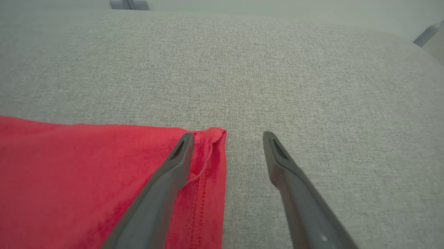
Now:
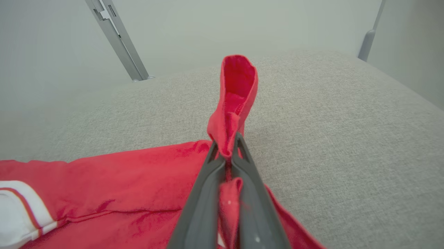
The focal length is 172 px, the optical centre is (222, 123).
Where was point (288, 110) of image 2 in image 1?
[395, 191]
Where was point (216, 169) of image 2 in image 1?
on the gripper
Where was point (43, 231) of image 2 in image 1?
out of view
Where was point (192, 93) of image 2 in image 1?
[213, 84]
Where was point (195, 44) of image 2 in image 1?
out of view
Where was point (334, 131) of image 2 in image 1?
out of view
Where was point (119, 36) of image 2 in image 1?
out of view
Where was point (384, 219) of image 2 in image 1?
out of view
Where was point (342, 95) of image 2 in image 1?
out of view
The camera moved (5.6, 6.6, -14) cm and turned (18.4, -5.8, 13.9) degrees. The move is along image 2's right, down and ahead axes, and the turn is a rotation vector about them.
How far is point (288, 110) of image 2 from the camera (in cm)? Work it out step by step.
Match in image 1: (395, 191)
Lens distortion: too large to triangulate
Depth ≈ 22.6 cm
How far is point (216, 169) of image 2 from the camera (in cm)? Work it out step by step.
Match in image 1: it moves with the camera, so can't triangulate
Depth ≈ 7.6 cm
